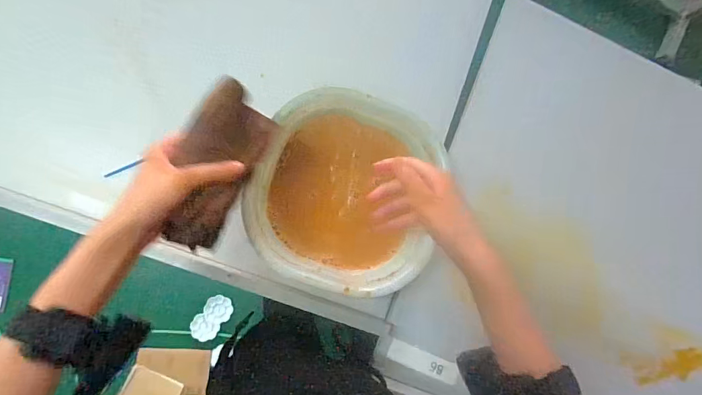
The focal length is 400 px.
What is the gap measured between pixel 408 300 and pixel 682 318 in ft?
2.515

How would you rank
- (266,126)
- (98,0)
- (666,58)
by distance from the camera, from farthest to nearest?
(666,58), (98,0), (266,126)

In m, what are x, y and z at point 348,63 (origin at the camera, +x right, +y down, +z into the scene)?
(-0.006, -0.310, 0.938)

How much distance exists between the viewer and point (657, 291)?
0.967 m

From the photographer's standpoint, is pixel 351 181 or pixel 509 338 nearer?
pixel 509 338

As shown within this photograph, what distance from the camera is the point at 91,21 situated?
827 millimetres

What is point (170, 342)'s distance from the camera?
3.869ft

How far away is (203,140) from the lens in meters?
0.387

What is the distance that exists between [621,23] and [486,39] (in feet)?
4.179

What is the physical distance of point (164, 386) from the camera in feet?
3.831

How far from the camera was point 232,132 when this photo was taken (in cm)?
40.7

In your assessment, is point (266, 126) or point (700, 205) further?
point (700, 205)

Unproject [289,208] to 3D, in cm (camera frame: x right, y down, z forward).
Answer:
(-8.1, 1.5, 52.3)

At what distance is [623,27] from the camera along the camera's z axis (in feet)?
5.016

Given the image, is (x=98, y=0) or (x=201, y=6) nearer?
(x=98, y=0)

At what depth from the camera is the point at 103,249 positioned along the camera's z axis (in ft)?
1.019

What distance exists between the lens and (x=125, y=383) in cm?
111.9

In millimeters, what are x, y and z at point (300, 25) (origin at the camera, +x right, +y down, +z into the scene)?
(-124, -415, 980)

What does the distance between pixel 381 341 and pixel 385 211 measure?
0.234m

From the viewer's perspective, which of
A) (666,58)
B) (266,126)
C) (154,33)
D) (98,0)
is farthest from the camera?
(666,58)

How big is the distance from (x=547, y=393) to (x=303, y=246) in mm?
321

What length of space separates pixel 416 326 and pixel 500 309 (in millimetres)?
234

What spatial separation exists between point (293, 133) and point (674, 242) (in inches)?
35.76
